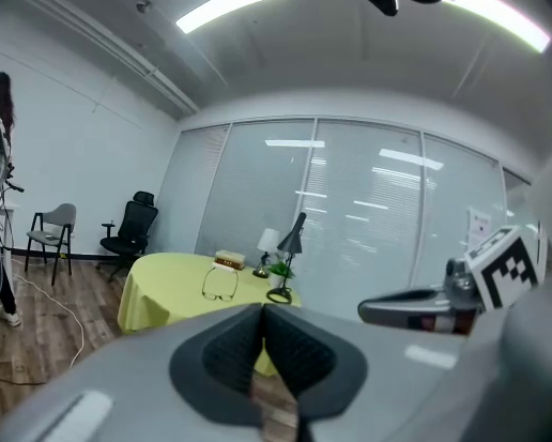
- How far away from the viewer does pixel (272,194) sit?
- 1.60 metres
- How far away from the viewer does pixel (192,90) sit?
- 2.21 metres
- How far away from the viewer does pixel (192,221) sit?
- 1.87 metres
- How far away from the viewer does pixel (405,239) sit?
- 1.17 metres
